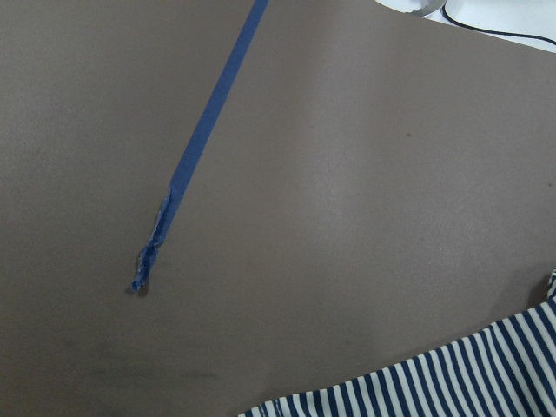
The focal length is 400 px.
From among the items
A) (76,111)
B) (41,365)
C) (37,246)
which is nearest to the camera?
(41,365)

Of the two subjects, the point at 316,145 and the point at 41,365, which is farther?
the point at 316,145

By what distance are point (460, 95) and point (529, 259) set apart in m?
0.12

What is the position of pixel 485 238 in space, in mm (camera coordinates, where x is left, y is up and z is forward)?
(-115, -15, 225)

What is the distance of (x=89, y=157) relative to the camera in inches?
8.93

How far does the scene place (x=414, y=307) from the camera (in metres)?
0.20

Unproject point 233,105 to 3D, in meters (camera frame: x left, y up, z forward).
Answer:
(0.028, 0.066, 0.252)

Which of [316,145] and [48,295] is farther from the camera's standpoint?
[316,145]

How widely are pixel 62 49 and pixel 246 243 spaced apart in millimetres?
181

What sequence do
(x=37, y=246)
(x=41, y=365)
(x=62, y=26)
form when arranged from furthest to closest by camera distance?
1. (x=62, y=26)
2. (x=37, y=246)
3. (x=41, y=365)

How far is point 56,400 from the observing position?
171 mm

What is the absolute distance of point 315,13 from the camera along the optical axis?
298 mm

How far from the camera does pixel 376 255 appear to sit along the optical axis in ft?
0.70

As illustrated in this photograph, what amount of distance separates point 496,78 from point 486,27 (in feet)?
0.82

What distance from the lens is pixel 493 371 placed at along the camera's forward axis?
0.19 meters

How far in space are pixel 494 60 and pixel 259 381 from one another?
0.897ft

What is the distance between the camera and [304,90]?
0.863ft

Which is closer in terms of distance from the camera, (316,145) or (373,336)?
(373,336)

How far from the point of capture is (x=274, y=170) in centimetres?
23.3

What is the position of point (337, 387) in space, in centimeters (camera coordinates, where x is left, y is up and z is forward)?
(-2.6, -7.9, 18.1)

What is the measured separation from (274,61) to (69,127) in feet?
0.45

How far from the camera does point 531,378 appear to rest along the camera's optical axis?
190 mm

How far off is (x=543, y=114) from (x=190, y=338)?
267 mm
